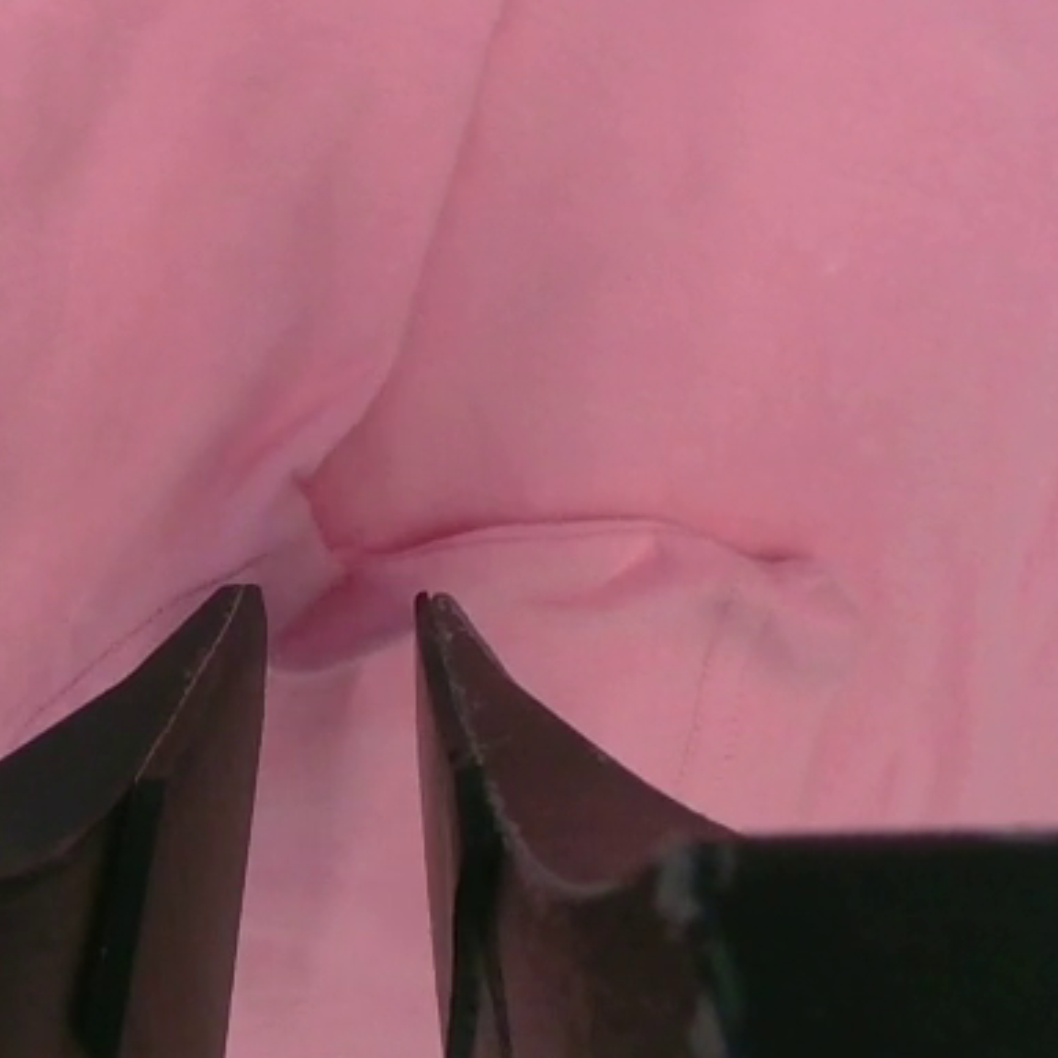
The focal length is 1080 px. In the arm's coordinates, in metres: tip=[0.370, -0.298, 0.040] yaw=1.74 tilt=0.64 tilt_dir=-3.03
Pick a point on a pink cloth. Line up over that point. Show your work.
Pink cloth: at (48, 177)
Going straight down, the gripper lands at: (334, 558)
Gap right in the image: about -0.042 m
Gap up in the image: about 0.058 m
Image right, in the arm's axes = (cos(yaw), sin(yaw)) = (cos(1.74), sin(1.74)) = (-0.168, 0.986)
Image up, in the arm's axes = (-sin(yaw), cos(yaw)) = (-0.986, -0.168)
Move = gap right * image right + gap up * image up = -0.042 * (-0.168, 0.986) + 0.058 * (-0.986, -0.168) = (-0.050, -0.051) m
New position = tip + move = (0.370, -0.298) + (-0.050, -0.051) = (0.320, -0.349) m
Length of the move = sqrt((-0.050)^2 + (-0.051)^2) = 0.071 m
Lined up before the move (within 0.02 m)? 0.071 >= 0.02, so no
